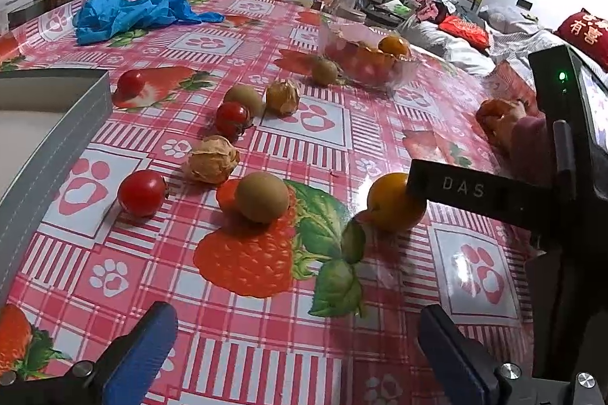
If the right half of the photo were blacked out, could you still see the part of the blue cloth @ (106, 15)?
Yes
Which half of the photo would a careless crop have to discard to lose the part of the blue cloth @ (106, 15), right or left?
Left
A horizontal scan of the image sees the orange @ (394, 211) before the brown fruit @ (262, 195). At which edge, left or right, does the scan finish?
Left
